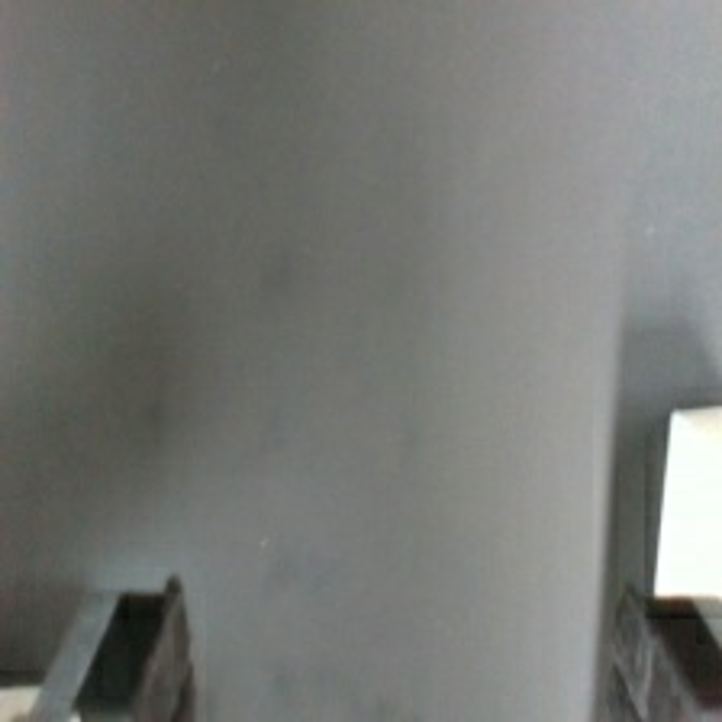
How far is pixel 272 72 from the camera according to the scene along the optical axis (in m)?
0.145

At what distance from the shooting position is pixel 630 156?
0.488 ft

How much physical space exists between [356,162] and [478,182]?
0.036 metres

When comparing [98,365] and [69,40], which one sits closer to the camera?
[69,40]

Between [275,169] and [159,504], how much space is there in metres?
0.079

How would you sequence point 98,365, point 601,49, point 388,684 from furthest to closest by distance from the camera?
1. point 388,684
2. point 98,365
3. point 601,49

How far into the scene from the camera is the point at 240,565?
181mm

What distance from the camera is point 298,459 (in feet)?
0.564

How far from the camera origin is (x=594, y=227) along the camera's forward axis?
153 millimetres

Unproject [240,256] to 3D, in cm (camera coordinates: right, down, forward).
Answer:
(-3.9, -1.7, 15.7)

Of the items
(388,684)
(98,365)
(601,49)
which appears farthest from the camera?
(388,684)

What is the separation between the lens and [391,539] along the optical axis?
7.02 inches

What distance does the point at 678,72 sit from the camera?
143mm

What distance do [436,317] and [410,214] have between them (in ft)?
0.067

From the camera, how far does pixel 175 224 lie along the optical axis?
0.155 meters

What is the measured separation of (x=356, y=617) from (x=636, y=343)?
0.353 feet

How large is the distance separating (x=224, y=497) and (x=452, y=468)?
0.079 meters

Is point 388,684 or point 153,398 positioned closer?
point 153,398

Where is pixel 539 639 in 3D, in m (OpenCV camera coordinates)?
(0.063, 0.058, 0.186)

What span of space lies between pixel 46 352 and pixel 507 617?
0.540 feet

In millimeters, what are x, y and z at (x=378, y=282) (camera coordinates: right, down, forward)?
(4, -13, 158)

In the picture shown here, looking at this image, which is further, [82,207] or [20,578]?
[20,578]

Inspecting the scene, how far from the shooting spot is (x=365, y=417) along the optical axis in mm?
168
